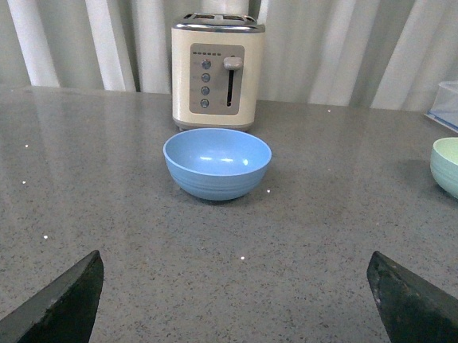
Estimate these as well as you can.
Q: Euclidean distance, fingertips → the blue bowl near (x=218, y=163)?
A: Roughly 37.3cm
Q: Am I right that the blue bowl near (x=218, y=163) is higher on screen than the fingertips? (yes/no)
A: Yes
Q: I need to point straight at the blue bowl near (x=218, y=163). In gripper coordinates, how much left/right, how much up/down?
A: 1.5cm to the right; 12.3cm down
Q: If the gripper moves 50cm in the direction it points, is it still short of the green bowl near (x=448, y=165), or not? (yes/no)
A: No
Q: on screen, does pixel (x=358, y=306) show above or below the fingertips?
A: Below
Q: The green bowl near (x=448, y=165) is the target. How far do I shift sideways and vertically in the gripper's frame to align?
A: 30.4cm to the right; 9.7cm down
